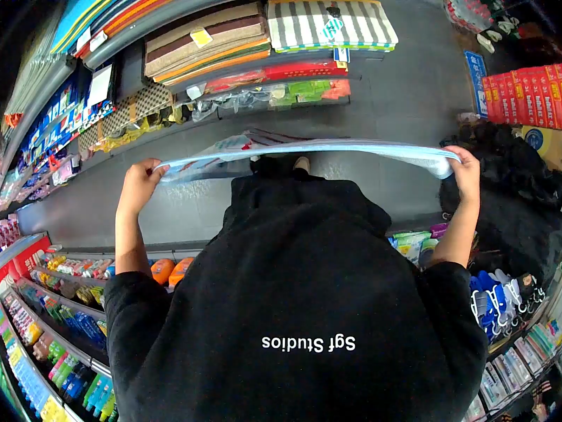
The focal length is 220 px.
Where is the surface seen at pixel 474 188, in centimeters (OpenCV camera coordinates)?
(39.1, -4.9, 30.5)

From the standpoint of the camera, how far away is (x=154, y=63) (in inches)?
15.89

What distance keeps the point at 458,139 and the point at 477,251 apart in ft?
2.773

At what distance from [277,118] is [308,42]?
2.319ft

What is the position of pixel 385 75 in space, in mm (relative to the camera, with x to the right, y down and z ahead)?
(664, -873, 1063)

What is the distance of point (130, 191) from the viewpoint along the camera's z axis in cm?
32.0

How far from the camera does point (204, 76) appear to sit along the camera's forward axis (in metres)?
0.630

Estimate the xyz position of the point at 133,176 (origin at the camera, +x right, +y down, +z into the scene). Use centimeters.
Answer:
(-27.0, -6.4, 32.4)

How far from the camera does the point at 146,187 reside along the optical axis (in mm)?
340

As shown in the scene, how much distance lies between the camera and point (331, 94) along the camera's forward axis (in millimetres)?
947

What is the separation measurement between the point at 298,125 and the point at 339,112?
0.847 ft

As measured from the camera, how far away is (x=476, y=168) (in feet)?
0.990

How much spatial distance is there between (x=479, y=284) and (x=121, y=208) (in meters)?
1.277

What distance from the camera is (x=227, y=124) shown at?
1.151 meters

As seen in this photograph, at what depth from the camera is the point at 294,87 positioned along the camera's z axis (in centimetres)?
88.5

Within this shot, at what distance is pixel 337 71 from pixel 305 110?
448 mm

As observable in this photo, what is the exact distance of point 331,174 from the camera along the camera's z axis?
127.0cm
